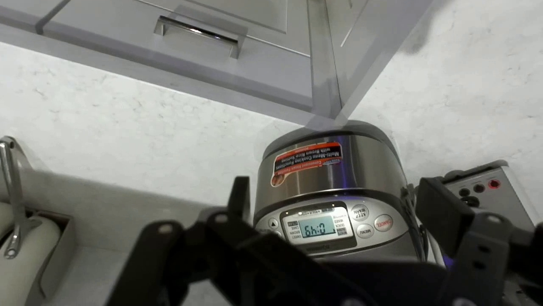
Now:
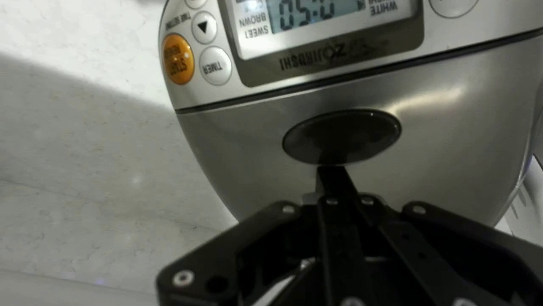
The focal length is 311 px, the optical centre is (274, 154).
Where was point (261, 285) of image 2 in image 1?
on the gripper
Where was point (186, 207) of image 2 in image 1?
hidden
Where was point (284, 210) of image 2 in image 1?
on the gripper
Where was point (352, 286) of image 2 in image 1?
on the gripper
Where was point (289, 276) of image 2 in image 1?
on the gripper
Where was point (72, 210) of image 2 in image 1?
hidden
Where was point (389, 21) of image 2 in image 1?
[344, 237]
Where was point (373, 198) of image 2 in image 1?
on the gripper
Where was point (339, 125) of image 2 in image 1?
hidden
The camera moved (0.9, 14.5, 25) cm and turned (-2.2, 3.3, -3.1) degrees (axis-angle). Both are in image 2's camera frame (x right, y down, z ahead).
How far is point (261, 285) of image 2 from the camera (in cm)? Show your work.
Match in image 1: it moves with the camera, so can't triangulate
Depth by eye ≈ 11.0 cm
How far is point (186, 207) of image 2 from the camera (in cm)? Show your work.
Match in image 1: hidden, so can't triangulate
Depth by eye ≈ 63.1 cm
